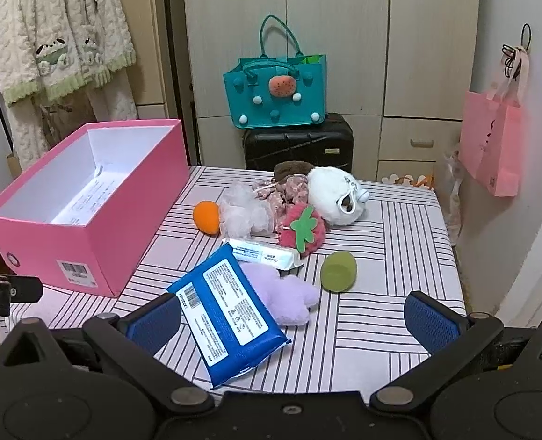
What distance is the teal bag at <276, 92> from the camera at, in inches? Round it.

Around 38 inches.

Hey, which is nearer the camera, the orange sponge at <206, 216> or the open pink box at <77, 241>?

The open pink box is closer to the camera.

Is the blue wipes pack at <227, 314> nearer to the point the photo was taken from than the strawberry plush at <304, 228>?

yes

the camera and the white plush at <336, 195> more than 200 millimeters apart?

yes

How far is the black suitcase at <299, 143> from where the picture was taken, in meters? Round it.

1.07 meters from the camera.

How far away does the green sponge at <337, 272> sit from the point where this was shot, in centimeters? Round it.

I'd say 37 centimeters.

